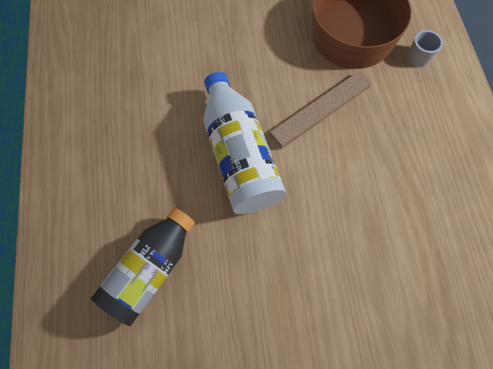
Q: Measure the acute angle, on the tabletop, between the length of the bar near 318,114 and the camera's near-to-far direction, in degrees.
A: 52 deg.
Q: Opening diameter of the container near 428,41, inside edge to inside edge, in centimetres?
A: 3.1 centimeters.
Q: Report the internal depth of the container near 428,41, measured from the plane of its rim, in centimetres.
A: 2.8 centimeters.
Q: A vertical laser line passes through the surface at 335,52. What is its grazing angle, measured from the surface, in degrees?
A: 7 deg.
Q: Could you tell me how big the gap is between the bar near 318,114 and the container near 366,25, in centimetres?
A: 0.9 centimeters.
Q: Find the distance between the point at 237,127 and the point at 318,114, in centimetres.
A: 12.4 centimeters.
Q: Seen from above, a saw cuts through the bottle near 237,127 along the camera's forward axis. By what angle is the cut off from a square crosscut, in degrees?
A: 72 deg.
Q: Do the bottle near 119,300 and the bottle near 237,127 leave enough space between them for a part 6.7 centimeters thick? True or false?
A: False.
